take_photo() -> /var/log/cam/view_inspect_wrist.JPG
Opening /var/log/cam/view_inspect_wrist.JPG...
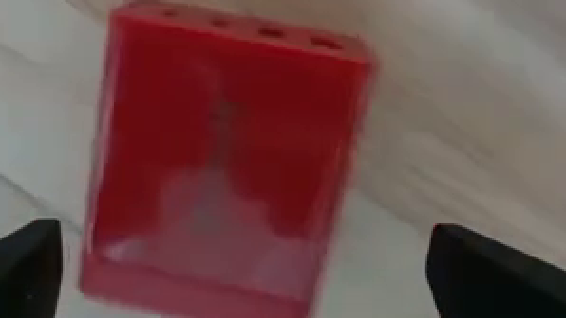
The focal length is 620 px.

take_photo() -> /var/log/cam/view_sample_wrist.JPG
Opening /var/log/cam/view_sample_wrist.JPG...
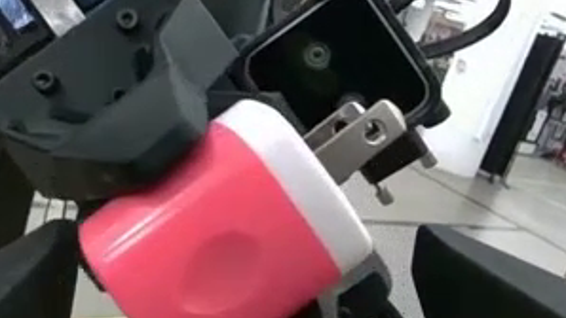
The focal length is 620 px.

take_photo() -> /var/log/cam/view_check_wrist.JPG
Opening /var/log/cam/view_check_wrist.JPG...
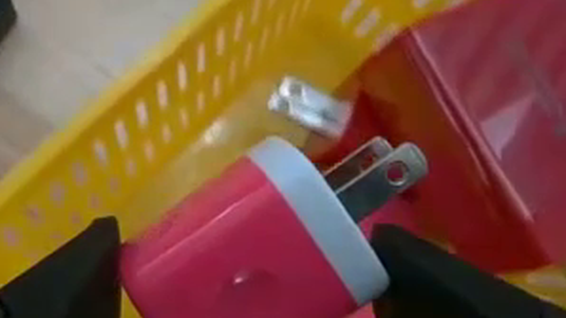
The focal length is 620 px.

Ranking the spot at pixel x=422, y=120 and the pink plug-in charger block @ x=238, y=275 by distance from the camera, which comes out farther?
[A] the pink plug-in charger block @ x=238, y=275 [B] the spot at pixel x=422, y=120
B
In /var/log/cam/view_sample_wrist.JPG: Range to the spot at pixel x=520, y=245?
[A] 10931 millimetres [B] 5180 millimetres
B
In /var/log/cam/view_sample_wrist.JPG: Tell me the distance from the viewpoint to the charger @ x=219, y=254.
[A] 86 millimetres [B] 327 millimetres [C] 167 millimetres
A
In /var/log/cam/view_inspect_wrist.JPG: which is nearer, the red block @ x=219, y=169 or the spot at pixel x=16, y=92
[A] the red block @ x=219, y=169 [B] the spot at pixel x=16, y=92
A
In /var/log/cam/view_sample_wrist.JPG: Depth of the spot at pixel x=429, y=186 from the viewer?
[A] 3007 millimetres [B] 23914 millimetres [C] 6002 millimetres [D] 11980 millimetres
C
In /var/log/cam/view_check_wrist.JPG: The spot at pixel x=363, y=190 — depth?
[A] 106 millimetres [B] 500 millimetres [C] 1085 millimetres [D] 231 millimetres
A
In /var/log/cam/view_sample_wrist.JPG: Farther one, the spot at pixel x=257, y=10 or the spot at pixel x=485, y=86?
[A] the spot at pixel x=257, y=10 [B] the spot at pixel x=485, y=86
B
